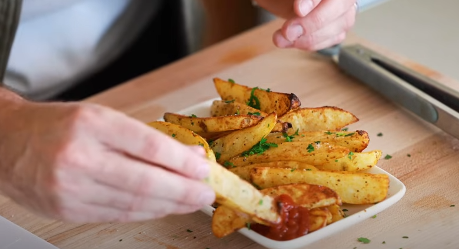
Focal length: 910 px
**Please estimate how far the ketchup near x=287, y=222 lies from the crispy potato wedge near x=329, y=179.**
around 4.4 centimeters

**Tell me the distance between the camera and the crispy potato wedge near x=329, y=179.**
around 59.4 centimeters

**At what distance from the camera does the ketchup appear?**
around 57.2 centimeters

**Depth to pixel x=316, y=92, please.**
around 79.0 centimeters

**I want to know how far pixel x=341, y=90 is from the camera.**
around 79.2 centimeters

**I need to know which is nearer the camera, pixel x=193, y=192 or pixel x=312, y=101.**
pixel x=193, y=192

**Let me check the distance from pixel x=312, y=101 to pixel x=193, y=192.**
around 28.5 centimeters

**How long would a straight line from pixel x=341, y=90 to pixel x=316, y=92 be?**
around 2.2 centimeters

